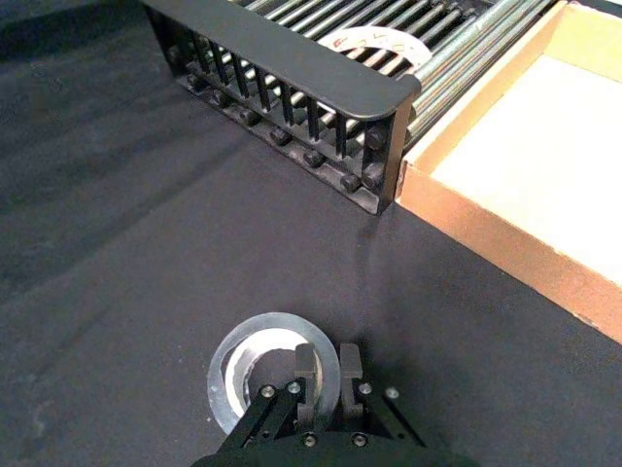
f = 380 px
Prompt: depth from camera for the surface at (x=65, y=20)
Response: 392 mm.

Prompt: How much distance separates the camera from the surface at (x=460, y=429)?
Response: 174 mm.

Prompt: For this photo, is the surface at (x=103, y=370) or the surface at (x=123, y=198) closer to the camera?
Response: The surface at (x=103, y=370).

Prompt: Find out if the surface at (x=149, y=121) is farther than 500 mm from the camera
Response: No.

